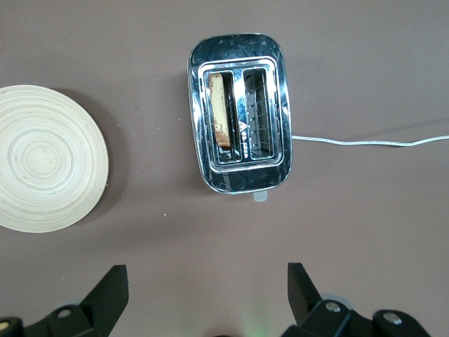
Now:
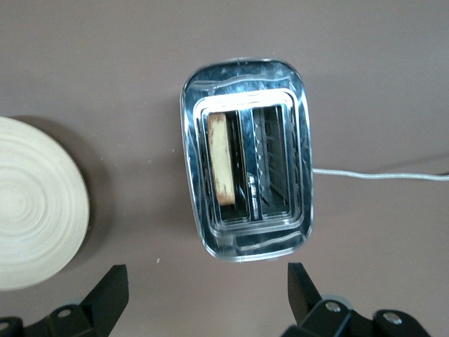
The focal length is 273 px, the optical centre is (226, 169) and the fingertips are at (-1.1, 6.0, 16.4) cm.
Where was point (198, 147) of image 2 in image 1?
[201, 99]
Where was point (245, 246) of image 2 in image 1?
[237, 183]
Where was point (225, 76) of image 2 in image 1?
[222, 46]
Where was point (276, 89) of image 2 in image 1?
[261, 56]
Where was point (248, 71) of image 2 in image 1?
[239, 42]
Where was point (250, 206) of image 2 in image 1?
[242, 149]
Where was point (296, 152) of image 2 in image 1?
[277, 107]
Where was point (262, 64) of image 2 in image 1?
[250, 36]
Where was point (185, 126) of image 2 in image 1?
[191, 83]
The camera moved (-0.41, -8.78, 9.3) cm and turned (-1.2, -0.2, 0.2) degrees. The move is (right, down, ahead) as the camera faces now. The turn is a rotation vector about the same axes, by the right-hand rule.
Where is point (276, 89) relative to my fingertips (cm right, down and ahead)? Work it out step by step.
Same point in image 1: (261, 56)
Lens distortion: small
Without the rotation = (261, 56) rotated by (1.2, 0.2, -0.2) degrees = (262, 49)
Disparity in y = 49 - 89 = -40 px
Pixels from centre = 49 - 169 = -120 px
Depth = (focal length · move down - pixels from centre · move ahead) / disparity = (273 · (-8.78) - (-120) · 9.3) / (-40) = (-2396.94 - (-1116)) / (-40) = -1280.94 / (-40) = 32.0 cm
Right of the camera = (x - centre x) · depth / focal length = (276 - 226) · 32.0 / 273 = 5.9 cm
Down from the camera = (y - centre y) · depth / focal length = (89 - 169) · 32.0 / 273 = -9.4 cm
From the fingertips = (right, down, depth) - fingertips = (5.9, -9.4, 32.0) - (-1.1, 6.0, 16.4) = (7.0, -15.4, 15.6) cm
Between the fingers? no
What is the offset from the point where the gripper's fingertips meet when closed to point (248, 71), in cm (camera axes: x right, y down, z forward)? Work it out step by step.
Same point in image 1: (239, 42)
Lens distortion: small
Without the rotation = (239, 42) rotated by (1.2, 0.2, -0.2) degrees = (240, 35)
Disparity in y = 35 - 71 = -36 px
Pixels from centre = 35 - 169 = -134 px
Depth = (focal length · move down - pixels from centre · move ahead) / disparity = (273 · (-8.78) - (-134) · 9.3) / (-36) = (-2396.94 - (-1246.2)) / (-36) = -1150.74 / (-36) = 32.0 cm
Right of the camera = (x - centre x) · depth / focal length = (248 - 226) · 32.0 / 273 = 2.6 cm
Down from the camera = (y - centre y) · depth / focal length = (71 - 169) · 32.0 / 273 = -11.5 cm
From the fingertips = (right, down, depth) - fingertips = (2.6, -11.5, 32.0) - (-1.1, 6.0, 16.4) = (3.7, -17.5, 15.6) cm
Between the fingers? no
